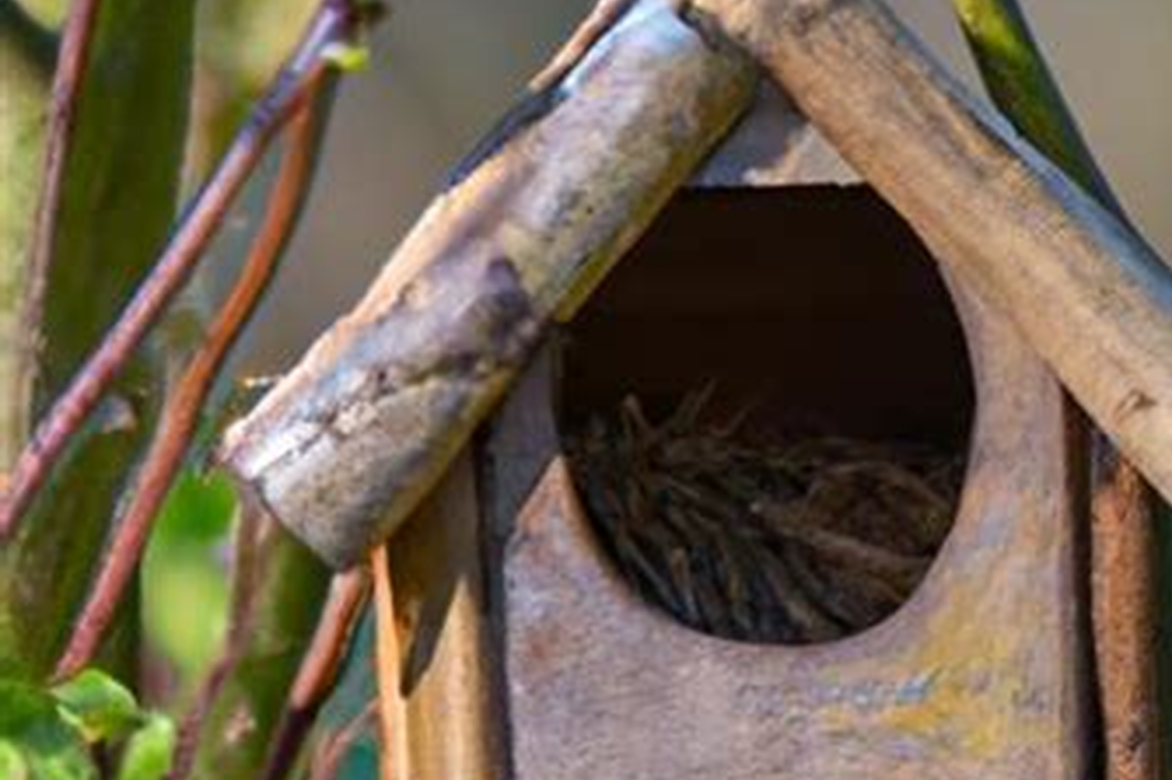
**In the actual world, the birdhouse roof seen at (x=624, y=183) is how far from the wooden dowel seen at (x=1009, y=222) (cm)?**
6.1 centimetres

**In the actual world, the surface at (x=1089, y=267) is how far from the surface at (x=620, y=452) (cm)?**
13.4 centimetres

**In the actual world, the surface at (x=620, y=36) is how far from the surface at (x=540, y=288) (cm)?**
4.1 centimetres

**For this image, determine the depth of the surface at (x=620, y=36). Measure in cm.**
80.4 centimetres

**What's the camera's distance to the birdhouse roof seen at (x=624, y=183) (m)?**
0.800 metres

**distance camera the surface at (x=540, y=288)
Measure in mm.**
801 millimetres

